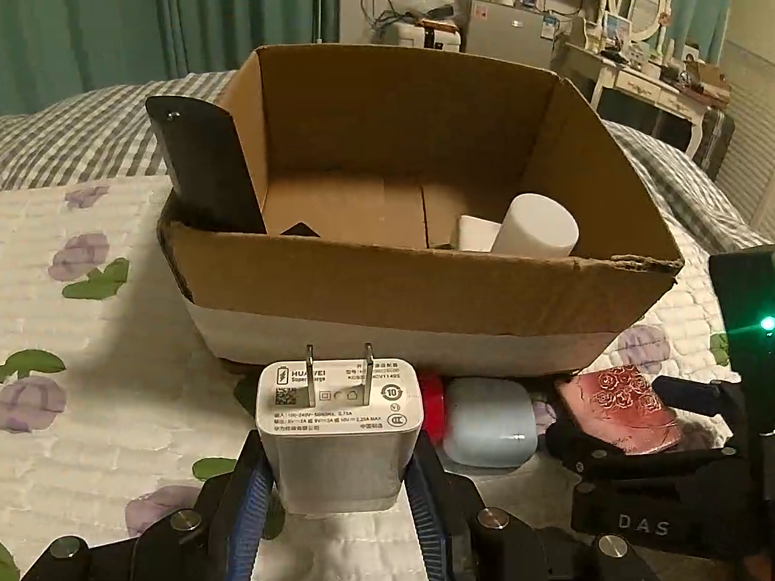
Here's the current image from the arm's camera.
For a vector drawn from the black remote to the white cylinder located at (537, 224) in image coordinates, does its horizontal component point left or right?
right
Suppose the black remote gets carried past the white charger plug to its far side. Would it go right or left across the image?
right
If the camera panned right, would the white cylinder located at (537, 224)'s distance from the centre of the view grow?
no
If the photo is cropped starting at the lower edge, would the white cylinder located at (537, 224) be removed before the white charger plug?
no
